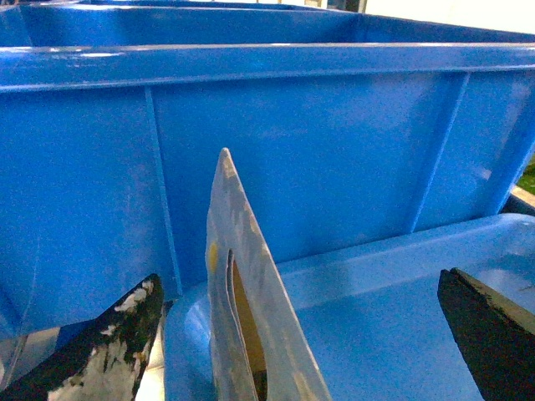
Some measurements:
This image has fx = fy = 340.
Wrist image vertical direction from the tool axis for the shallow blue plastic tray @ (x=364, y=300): down
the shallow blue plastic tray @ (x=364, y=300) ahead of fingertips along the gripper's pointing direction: 111 mm
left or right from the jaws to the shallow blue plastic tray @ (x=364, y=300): right
